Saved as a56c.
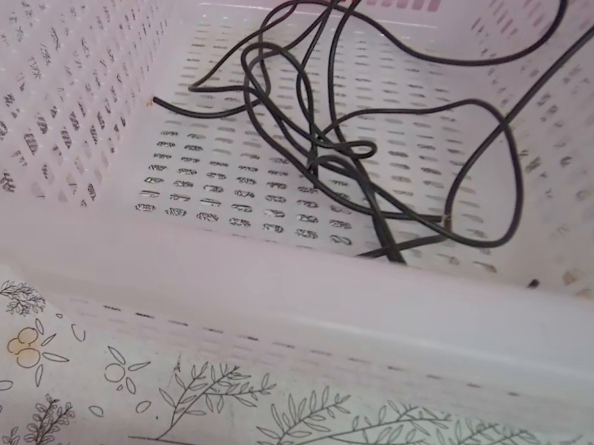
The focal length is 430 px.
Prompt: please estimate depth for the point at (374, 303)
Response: 7.3 centimetres

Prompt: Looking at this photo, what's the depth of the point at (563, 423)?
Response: 15.9 centimetres

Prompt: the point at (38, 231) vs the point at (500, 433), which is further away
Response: the point at (500, 433)

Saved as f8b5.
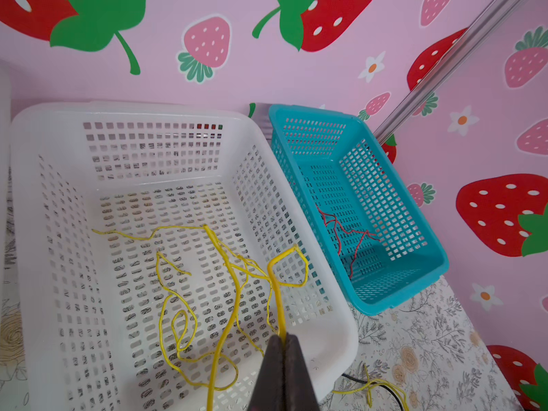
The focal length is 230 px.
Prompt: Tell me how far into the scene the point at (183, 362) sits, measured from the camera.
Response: 26.1 centimetres

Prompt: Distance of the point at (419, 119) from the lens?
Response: 62.3 centimetres

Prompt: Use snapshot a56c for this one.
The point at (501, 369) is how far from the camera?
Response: 7.4 centimetres

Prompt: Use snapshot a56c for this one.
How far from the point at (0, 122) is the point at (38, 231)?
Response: 8.0 centimetres

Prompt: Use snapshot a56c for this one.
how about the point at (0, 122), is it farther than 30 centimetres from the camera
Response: no

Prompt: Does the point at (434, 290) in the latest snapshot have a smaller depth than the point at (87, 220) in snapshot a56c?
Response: no

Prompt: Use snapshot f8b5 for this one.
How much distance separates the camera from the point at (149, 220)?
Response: 32.7 centimetres

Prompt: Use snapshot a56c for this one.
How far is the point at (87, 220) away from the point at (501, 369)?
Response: 6.9 centimetres

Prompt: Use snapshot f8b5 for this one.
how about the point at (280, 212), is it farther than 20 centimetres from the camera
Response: yes

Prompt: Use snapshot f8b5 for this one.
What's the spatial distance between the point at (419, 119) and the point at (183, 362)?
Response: 73.1 centimetres

